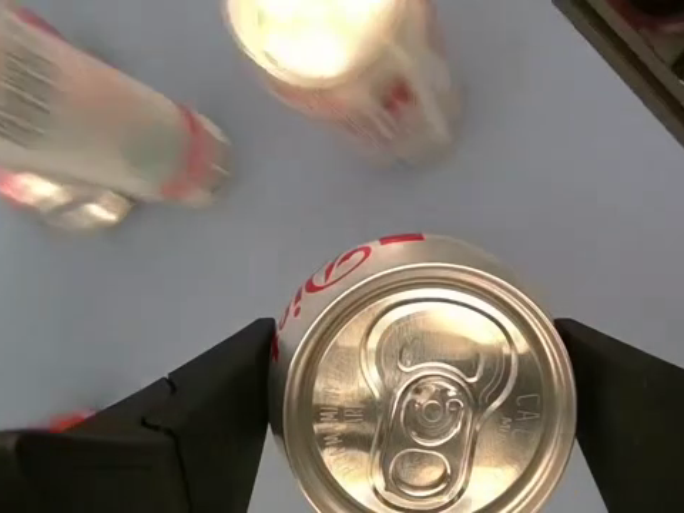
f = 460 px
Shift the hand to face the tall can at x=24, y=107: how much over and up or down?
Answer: left 13.4 cm; up 5.1 cm
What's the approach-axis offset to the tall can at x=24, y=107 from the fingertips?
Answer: roughly 7.4 cm
